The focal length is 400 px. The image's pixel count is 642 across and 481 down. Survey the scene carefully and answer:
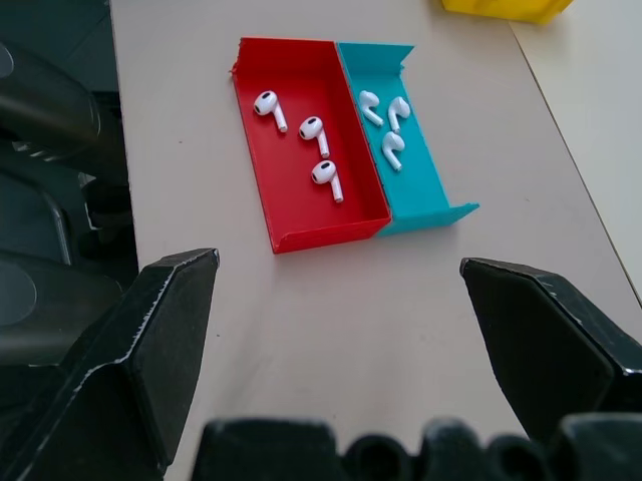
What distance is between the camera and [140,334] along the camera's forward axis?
6.1 centimetres

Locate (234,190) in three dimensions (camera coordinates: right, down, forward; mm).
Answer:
(-55, -33, 268)

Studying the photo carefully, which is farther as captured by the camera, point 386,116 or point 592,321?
point 386,116

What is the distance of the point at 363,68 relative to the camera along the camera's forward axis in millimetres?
329

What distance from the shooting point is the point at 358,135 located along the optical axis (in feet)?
0.925

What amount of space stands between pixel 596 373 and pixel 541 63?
45.9 cm

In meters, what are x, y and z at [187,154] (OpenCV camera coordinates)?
(-0.086, -0.057, 0.268)

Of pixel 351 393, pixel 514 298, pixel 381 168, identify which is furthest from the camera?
pixel 381 168

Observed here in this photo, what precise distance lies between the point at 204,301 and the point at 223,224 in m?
0.173

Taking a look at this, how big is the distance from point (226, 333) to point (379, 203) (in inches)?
5.06

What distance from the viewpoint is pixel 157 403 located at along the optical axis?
0.211 ft

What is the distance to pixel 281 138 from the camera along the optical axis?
0.949 ft

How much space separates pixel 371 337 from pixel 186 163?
0.168m

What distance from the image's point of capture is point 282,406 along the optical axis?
228 millimetres

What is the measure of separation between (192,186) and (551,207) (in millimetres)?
300

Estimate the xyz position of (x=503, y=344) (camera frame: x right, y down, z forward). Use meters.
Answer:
(0.041, 0.023, 0.087)

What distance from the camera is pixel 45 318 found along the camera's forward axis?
1.126ft

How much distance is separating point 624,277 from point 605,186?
9.1 cm

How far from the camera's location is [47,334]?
1.135 ft

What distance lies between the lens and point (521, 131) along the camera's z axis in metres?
0.371

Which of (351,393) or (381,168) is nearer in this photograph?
(351,393)

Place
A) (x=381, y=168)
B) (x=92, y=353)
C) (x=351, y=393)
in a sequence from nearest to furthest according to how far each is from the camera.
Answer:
(x=92, y=353) → (x=351, y=393) → (x=381, y=168)

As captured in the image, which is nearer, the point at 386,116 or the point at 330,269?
the point at 330,269
